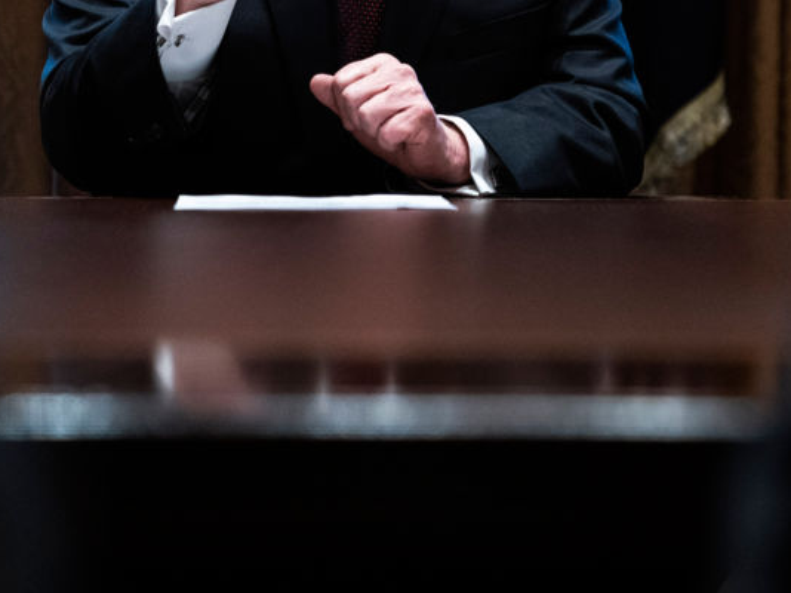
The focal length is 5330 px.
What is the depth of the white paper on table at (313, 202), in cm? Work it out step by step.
Opposite edges: (174, 203), (451, 202)
Real size ~ 21.7 cm
Apparent size = sqrt((451 - 174)**2 + (203 - 202)**2) = 277 px
Depth = focal length * real size / apparent size = 5330 * 21.7 / 277 = 417.5 cm
